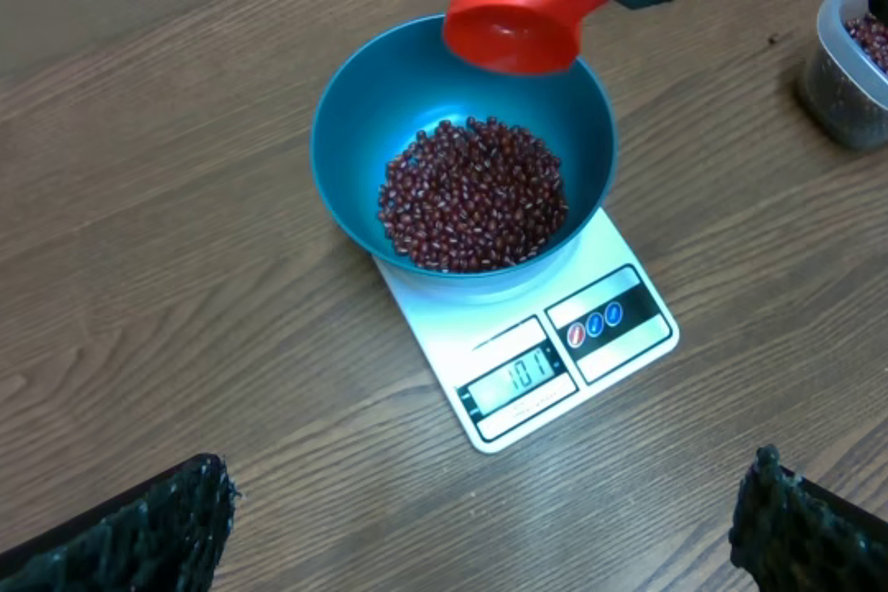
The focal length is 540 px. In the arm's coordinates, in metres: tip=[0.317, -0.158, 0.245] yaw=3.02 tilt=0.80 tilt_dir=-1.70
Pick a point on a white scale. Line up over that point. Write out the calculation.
White scale: at (535, 334)
Spot straight below the gripper: (486, 488)
Gap right in the image ≈ 0.029 m
Gap up in the image ≈ 0.093 m
Image right, in the arm's axes = (cos(yaw), sin(yaw)) = (cos(3.02), sin(3.02)) = (-0.993, 0.121)
Image up, in the arm's axes = (-sin(yaw), cos(yaw)) = (-0.121, -0.993)
Move = gap right · image right + gap up · image up = 0.029 · (-0.993, 0.121) + 0.093 · (-0.121, -0.993) = (-0.040, -0.089) m
New position = tip + move = (0.317, -0.158) + (-0.040, -0.089) = (0.277, -0.247) m
Length of the move = √((-0.040)² + (-0.089)²) = 0.098 m
Lined up before moving (within 0.02 m)? 0.098 ≥ 0.02, so no
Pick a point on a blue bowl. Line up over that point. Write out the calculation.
Blue bowl: at (403, 87)
Spot straight below the gripper: (486, 488)
Gap right in the image ≈ -0.058 m
Gap up in the image ≈ 0.241 m
Image right, in the arm's axes = (cos(yaw), sin(yaw)) = (cos(3.02), sin(3.02)) = (-0.993, 0.121)
Image up, in the arm's axes = (-sin(yaw), cos(yaw)) = (-0.121, -0.993)
Move = gap right · image right + gap up · image up = -0.058 · (-0.993, 0.121) + 0.241 · (-0.121, -0.993) = (0.028, -0.246) m
New position = tip + move = (0.317, -0.158) + (0.028, -0.246) = (0.345, -0.404) m
Length of the move = √(0.028² + (-0.246)²) = 0.248 m
Lined up before moving (within 0.02 m)? 0.248 ≥ 0.02, so no
